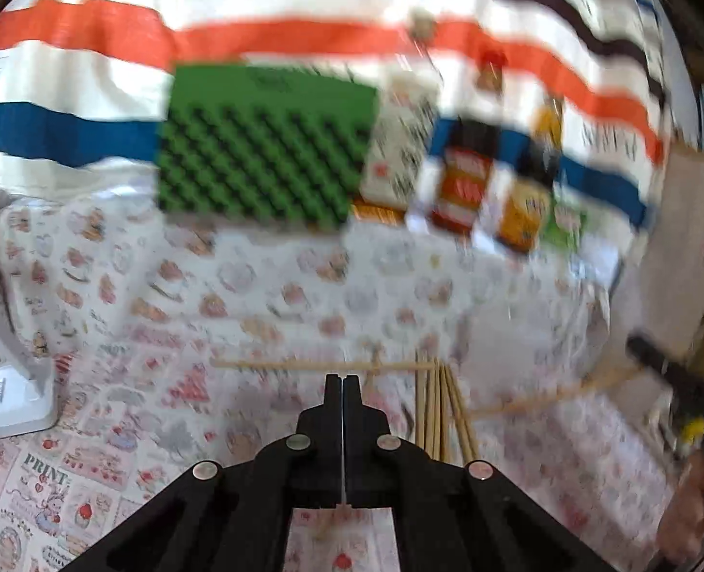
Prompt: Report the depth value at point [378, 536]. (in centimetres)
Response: 14.6 centimetres

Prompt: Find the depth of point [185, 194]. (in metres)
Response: 0.211 metres

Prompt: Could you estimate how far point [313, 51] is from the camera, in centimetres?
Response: 27.8 centimetres

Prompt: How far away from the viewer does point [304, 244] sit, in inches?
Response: 10.9 inches

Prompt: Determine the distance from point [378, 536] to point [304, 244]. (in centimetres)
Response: 25.1 centimetres

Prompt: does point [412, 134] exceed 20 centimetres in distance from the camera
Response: Yes

